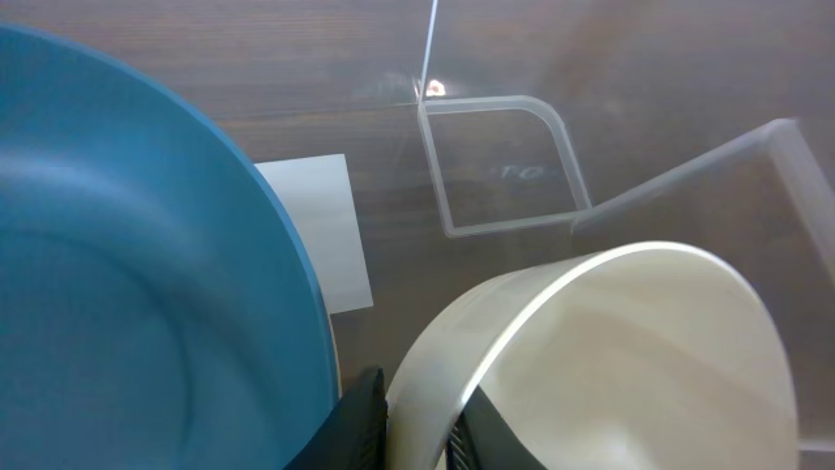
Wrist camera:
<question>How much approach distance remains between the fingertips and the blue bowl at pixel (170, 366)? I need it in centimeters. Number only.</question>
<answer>3.4</answer>
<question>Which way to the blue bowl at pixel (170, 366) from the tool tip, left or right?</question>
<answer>left</answer>
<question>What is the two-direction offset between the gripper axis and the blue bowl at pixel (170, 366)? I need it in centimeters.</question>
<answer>left 8.1, down 2.7</answer>
